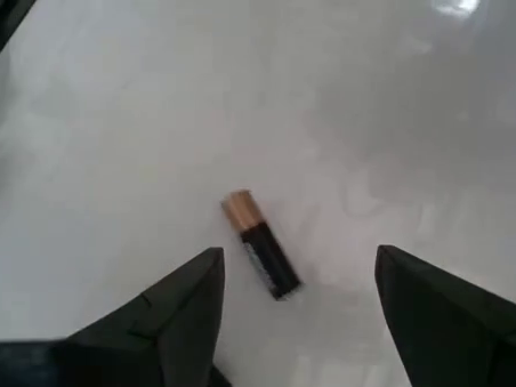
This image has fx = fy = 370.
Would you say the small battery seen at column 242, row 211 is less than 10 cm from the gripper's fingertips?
yes

